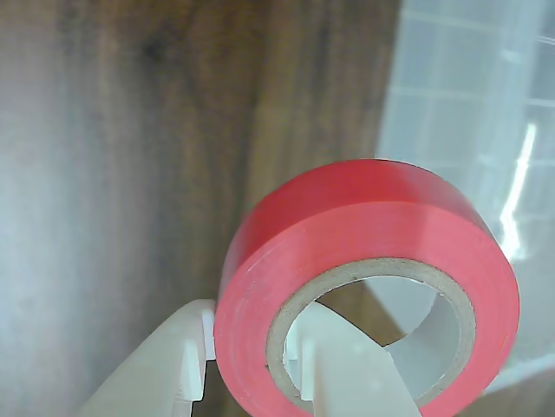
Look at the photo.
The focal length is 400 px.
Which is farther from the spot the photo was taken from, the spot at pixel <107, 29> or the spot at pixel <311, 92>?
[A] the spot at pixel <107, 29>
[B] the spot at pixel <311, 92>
B
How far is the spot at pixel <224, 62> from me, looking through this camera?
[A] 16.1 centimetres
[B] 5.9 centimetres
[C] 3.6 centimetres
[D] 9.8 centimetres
A
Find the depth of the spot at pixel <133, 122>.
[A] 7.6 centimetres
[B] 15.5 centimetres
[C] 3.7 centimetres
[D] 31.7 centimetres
B
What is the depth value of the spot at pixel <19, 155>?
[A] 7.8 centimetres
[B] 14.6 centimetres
B
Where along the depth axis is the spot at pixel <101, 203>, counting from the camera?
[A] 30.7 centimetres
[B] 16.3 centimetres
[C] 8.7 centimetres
B
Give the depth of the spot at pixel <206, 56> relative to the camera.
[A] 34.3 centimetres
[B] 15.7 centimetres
B
